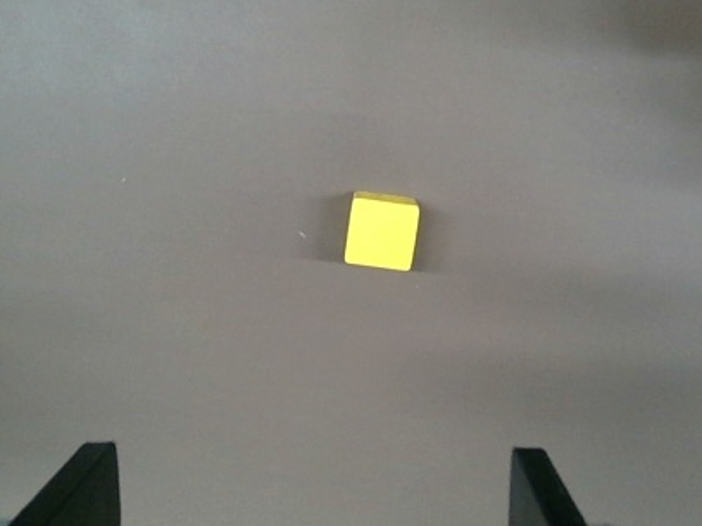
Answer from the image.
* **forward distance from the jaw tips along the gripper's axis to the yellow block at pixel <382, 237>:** 34 cm.
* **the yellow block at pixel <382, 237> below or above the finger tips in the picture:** Above.
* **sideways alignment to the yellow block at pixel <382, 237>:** Right by 3 cm.
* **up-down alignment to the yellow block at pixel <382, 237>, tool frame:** Up by 1 cm.
